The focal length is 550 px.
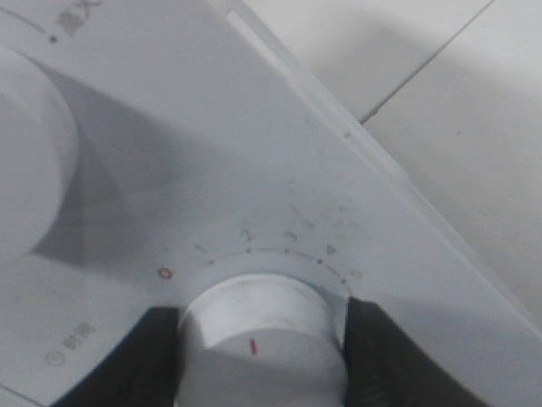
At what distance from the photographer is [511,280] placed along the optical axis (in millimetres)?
232

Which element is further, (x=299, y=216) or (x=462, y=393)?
(x=299, y=216)

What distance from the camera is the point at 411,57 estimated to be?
0.409m

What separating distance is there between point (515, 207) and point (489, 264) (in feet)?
0.103

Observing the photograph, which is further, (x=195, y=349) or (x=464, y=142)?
(x=464, y=142)

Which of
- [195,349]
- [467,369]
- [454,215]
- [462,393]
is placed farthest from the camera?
[454,215]

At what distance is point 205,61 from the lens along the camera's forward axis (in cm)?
10.1

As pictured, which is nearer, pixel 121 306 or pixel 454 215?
pixel 121 306

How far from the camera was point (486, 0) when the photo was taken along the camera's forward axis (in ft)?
1.267

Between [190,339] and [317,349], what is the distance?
25 mm

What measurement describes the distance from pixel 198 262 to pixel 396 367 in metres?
0.048

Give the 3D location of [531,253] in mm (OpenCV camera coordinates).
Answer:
(108, 21, 234)

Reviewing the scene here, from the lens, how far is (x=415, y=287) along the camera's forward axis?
134 millimetres

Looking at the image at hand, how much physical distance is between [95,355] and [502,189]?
21.3cm

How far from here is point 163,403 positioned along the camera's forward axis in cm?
10.2

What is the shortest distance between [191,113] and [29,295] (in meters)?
0.052

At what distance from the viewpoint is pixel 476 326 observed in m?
0.144

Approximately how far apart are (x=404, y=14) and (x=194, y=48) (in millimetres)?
403

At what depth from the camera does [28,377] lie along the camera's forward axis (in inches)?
4.94

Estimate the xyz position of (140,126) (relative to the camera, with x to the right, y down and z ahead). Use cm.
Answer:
(-2.4, -1.4, 10.3)

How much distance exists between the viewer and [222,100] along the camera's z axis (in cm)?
10.5

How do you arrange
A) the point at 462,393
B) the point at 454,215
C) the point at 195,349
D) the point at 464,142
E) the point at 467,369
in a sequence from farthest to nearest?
the point at 464,142, the point at 454,215, the point at 467,369, the point at 195,349, the point at 462,393

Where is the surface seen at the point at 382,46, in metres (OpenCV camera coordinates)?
(0.091, -0.128, 0.454)
